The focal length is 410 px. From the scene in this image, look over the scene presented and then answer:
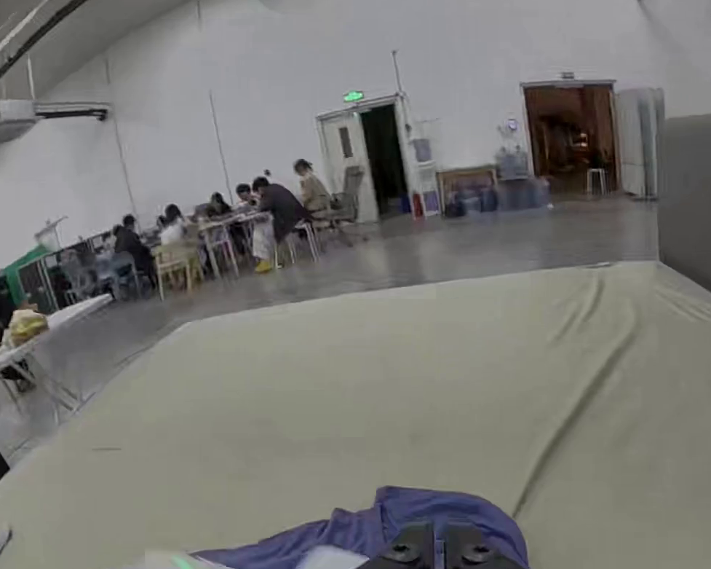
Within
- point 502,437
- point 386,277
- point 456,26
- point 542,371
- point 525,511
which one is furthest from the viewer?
point 456,26

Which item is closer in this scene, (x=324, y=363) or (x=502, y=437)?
(x=502, y=437)

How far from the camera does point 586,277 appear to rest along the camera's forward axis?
47.50 inches

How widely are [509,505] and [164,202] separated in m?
9.124

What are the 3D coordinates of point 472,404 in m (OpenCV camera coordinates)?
(0.213, 0.220, 0.714)

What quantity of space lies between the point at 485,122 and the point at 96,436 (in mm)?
7055

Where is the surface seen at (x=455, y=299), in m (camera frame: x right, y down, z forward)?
(0.314, 0.043, 1.283)

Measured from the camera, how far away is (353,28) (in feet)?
21.540

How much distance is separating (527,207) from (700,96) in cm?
424.7

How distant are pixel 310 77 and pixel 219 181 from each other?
8.513ft

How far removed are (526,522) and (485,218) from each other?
19.433ft

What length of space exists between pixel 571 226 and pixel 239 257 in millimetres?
4691

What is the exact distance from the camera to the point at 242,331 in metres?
1.481

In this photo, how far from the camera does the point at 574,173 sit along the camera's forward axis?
7.144 m

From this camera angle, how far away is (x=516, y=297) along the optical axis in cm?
117.5

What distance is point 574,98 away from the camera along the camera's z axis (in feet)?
21.191

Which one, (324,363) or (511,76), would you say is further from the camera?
(511,76)

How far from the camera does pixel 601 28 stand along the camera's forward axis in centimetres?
555.3

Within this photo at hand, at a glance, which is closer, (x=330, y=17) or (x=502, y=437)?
(x=502, y=437)

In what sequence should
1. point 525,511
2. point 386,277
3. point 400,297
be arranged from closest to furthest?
point 525,511, point 400,297, point 386,277

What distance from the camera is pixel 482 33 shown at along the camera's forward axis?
6133mm

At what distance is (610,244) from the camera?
351.3 centimetres

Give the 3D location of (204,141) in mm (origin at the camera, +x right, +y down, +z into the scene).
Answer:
(-3028, -2839, 7718)
